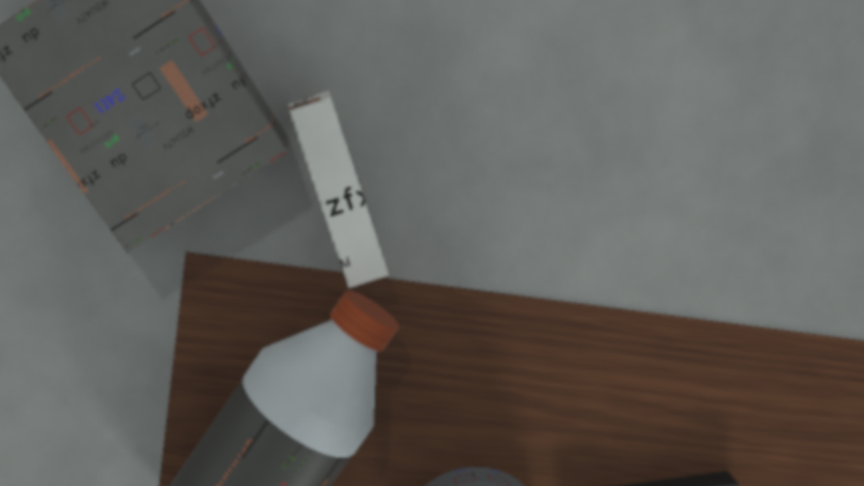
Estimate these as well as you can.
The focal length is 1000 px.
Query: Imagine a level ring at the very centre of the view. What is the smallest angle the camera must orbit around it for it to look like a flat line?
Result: roughly 73 degrees
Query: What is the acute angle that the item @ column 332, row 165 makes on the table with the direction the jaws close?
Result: roughly 72 degrees
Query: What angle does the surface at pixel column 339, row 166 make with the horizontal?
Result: roughly 0 degrees
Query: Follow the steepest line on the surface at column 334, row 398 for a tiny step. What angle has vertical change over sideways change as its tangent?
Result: roughly 32 degrees
